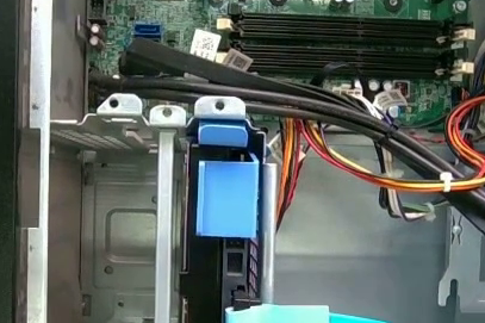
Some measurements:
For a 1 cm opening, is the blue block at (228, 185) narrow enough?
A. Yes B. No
B.
